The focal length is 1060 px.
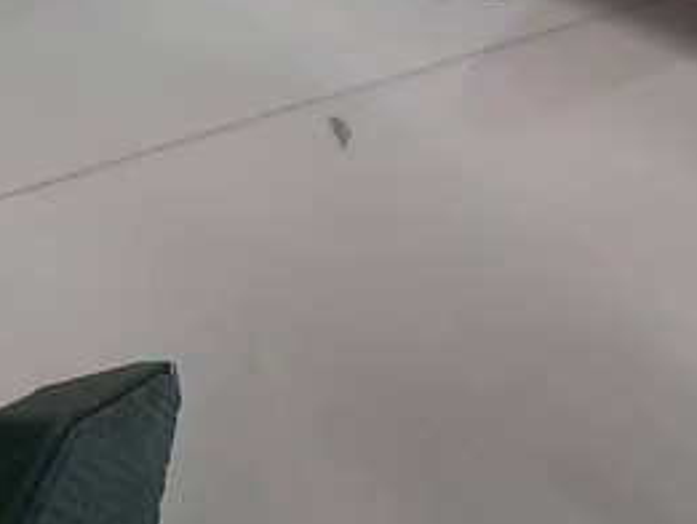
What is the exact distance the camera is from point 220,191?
218 millimetres

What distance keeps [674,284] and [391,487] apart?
0.264 ft

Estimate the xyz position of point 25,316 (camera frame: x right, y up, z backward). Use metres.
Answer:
(-0.056, -0.010, -0.187)

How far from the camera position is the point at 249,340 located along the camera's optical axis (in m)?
0.19

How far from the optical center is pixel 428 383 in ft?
0.60

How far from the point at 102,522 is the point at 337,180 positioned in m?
0.15

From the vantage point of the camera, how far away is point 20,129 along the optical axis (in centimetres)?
22.6

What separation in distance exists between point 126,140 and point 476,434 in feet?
0.33

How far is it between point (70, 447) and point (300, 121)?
0.17 meters

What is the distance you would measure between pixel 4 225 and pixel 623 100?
149 millimetres

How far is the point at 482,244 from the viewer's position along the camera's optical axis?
0.701 feet

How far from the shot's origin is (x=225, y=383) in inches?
7.08

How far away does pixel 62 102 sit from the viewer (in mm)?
235

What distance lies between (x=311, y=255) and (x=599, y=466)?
69mm

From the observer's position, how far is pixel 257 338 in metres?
0.19

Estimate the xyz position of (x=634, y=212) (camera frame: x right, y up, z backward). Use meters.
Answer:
(0.062, 0.011, -0.228)

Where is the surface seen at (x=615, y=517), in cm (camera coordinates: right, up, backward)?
(4.3, -4.1, -16.6)

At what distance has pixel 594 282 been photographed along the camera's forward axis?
0.21 metres
